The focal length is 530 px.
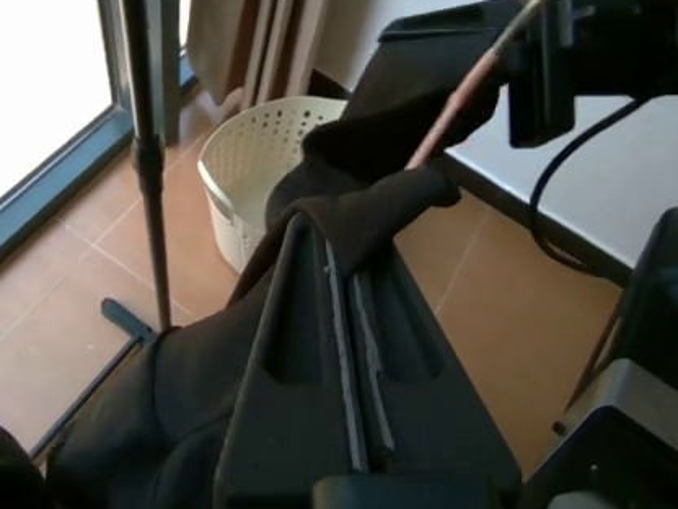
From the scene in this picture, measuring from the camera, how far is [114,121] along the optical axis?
1.45 m

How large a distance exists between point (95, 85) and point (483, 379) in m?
1.31

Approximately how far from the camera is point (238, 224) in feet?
3.51

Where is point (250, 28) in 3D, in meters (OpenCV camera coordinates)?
(-0.228, -0.575, 1.318)

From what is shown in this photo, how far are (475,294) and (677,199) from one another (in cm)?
53.8

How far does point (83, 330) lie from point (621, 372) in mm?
1125

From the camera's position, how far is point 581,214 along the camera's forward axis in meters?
1.53

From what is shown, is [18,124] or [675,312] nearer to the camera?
[675,312]

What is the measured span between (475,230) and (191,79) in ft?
3.19

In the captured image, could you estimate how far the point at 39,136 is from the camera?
1305 mm

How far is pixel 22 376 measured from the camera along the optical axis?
1.13m

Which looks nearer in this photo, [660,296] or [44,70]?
[660,296]

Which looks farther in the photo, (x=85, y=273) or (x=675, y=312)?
(x=85, y=273)

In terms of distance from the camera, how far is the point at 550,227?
1.62 meters

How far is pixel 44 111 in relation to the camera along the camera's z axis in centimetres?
128.6

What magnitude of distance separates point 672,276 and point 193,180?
1.23 metres

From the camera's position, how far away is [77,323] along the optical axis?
1214 mm

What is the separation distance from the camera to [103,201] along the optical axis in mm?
1372

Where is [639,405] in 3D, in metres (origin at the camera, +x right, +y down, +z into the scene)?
(0.251, 0.127, 0.466)

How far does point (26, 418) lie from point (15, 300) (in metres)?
0.28

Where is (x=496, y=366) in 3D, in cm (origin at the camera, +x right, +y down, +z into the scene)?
(41.4, 29.7, 145.1)
